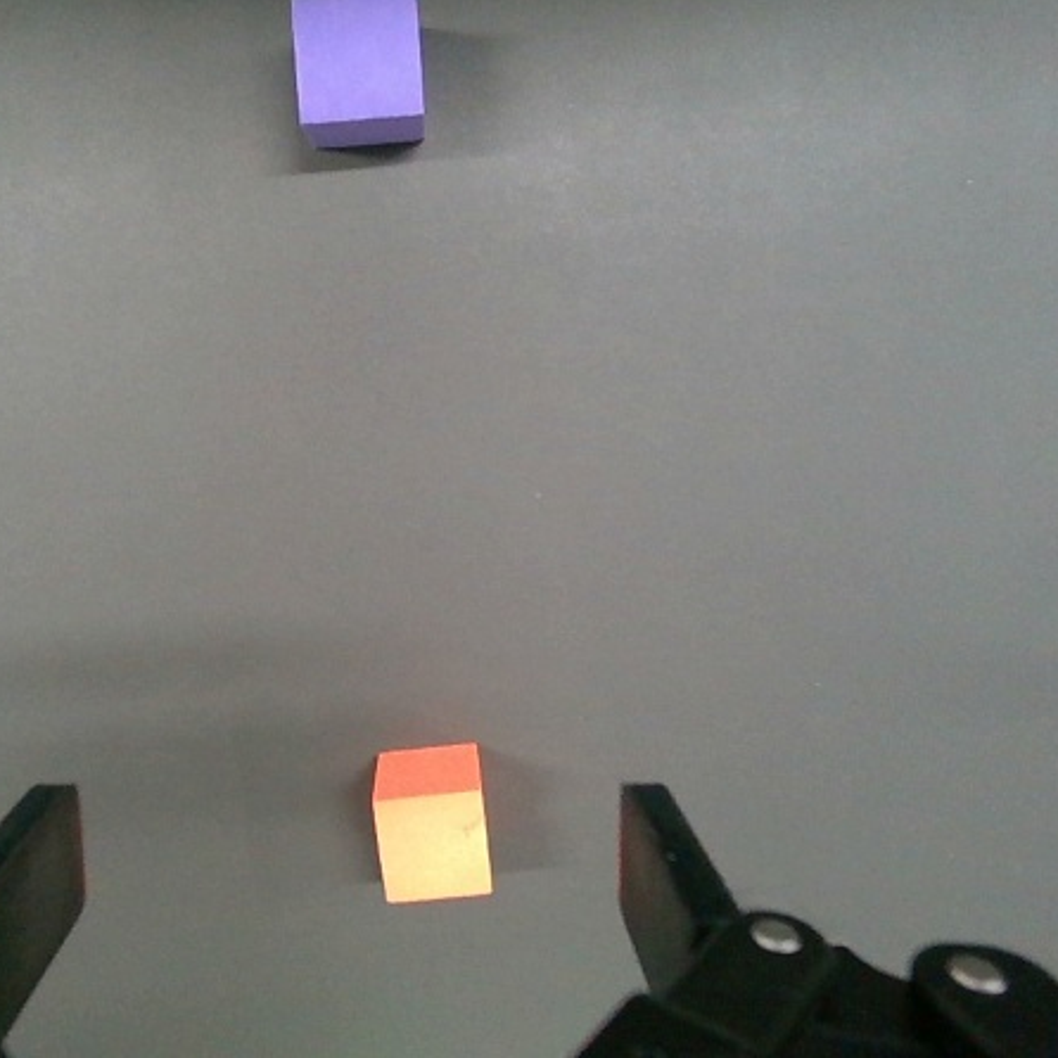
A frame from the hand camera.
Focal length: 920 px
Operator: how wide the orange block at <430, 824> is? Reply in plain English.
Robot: 65mm wide.
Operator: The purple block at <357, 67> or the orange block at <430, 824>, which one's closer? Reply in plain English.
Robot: The purple block is in front.
